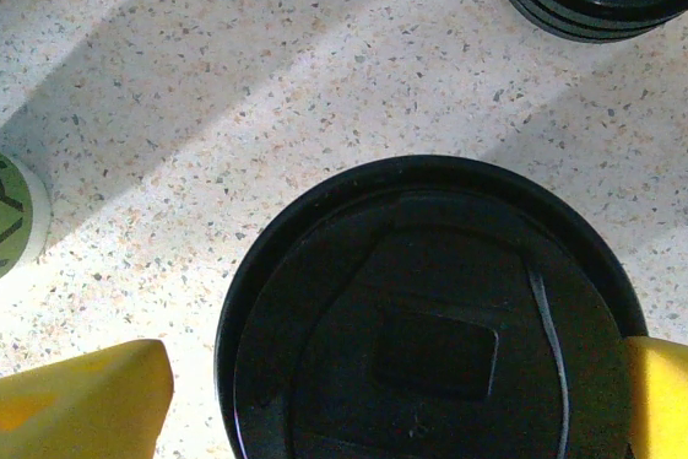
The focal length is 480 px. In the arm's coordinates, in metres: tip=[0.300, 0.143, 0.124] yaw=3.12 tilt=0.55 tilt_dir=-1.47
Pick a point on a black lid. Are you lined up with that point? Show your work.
Black lid: pixel (428, 328)
Going straight down, the gripper lands at: (390, 363)
Error right in the picture ≈ 0.007 m
Error up in the picture ≈ 0.008 m
Picture right, in the arm's axes = (cos(yaw), sin(yaw)) = (cos(3.12), sin(3.12)) = (-1.000, 0.022)
Picture up, in the arm's axes = (-sin(yaw), cos(yaw)) = (-0.022, -1.000)
Move = error right × picture right + error up × picture up = 0.007 × (-1.000, 0.022) + 0.008 × (-0.022, -1.000) = (-0.007, -0.008) m
New position = tip + move = (0.300, 0.143) + (-0.007, -0.008) = (0.293, 0.135) m
Length of the move = √((-0.007)² + (-0.008)²) = 0.011 m
Lined up (within 0.02 m)? 0.011 < 0.02, so yes
